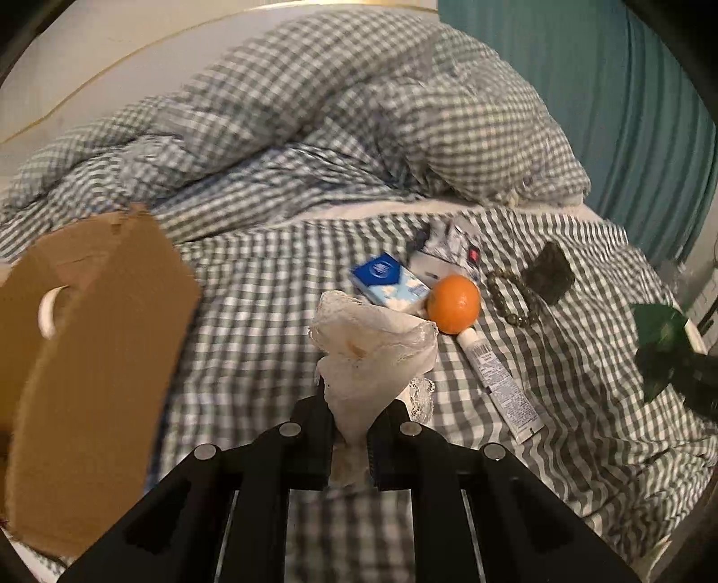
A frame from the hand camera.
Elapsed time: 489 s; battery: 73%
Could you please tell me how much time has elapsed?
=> 489 s
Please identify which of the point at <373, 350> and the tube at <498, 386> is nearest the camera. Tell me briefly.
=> It's the point at <373, 350>.
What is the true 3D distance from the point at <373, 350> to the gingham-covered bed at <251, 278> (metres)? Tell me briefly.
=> I get 0.259 meters.
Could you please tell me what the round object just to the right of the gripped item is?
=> An orange
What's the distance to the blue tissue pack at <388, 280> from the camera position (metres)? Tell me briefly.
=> About 0.279 meters from the camera.
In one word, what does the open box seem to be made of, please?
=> Cardboard
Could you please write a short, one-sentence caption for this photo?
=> A black gripper holds a crumpled white item above a checkered bed scattered with small objects.
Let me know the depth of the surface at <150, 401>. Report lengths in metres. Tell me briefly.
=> Approximately 0.161 meters.
